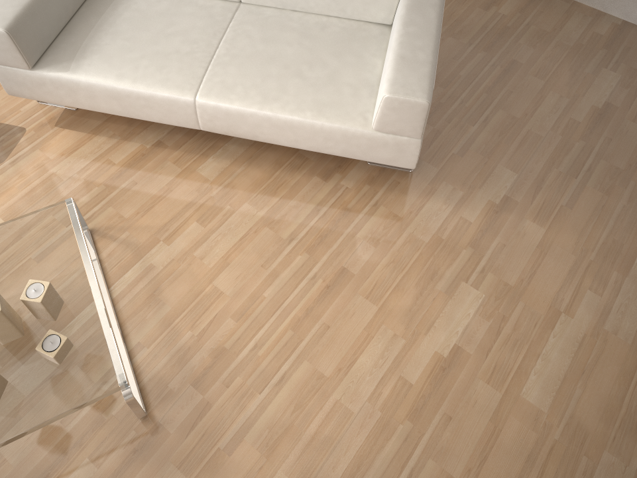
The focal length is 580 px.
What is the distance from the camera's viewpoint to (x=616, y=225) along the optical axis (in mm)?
2386

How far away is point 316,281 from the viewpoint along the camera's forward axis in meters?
2.23

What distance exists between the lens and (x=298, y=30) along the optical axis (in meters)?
2.37

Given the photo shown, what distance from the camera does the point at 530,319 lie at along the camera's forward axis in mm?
2173

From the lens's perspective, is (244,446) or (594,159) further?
(594,159)

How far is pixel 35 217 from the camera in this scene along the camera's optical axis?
6.71ft

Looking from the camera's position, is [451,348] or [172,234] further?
[172,234]

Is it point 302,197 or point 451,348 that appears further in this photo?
point 302,197

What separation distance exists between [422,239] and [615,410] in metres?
0.84

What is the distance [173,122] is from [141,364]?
0.93 m

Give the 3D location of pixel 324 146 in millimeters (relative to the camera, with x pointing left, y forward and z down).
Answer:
(-24, 2250, -359)

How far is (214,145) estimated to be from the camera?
2550 mm

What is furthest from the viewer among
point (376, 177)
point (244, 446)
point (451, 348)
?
point (376, 177)

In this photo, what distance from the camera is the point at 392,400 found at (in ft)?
6.63

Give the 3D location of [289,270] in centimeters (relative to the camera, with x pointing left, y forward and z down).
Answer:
(11, 225, 12)

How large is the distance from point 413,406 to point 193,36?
165cm

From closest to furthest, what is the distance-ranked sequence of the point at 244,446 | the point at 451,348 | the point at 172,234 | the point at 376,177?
1. the point at 244,446
2. the point at 451,348
3. the point at 172,234
4. the point at 376,177

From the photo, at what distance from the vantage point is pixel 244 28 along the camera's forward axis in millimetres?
2374

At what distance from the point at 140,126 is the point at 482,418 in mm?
1816

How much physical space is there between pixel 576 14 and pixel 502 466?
2410 millimetres

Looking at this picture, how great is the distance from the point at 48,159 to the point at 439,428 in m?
1.89

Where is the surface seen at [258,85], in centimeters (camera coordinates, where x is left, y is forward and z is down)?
(23, 220, -59)

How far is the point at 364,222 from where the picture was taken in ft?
7.76
